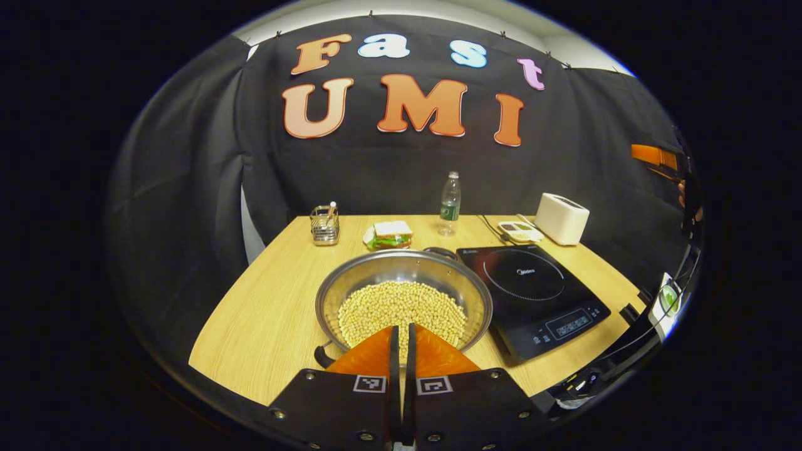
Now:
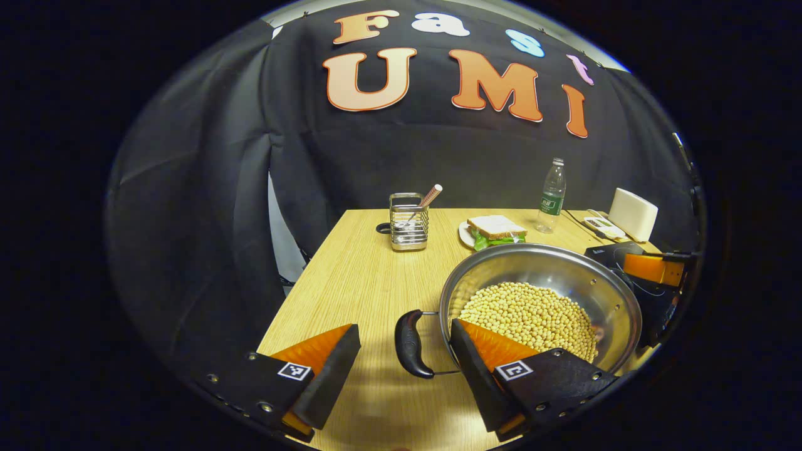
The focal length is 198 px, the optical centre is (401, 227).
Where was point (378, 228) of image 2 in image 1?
[311, 230]
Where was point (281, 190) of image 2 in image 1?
[251, 200]
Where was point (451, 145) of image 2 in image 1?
[377, 163]
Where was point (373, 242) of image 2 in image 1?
[305, 242]
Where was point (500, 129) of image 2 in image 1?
[422, 146]
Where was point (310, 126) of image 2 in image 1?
[272, 149]
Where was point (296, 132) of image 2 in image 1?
[262, 154]
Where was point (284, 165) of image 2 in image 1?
[253, 180]
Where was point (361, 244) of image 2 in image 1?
[295, 244]
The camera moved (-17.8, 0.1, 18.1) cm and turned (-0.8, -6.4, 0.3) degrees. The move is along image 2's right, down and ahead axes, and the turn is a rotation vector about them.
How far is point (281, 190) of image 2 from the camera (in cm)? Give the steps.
Same point in image 1: (251, 200)
Lens distortion: too large to triangulate
Depth ~ 58.5 cm
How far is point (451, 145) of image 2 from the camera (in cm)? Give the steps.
Same point in image 1: (377, 163)
Lens distortion: too large to triangulate
Depth ~ 58.3 cm
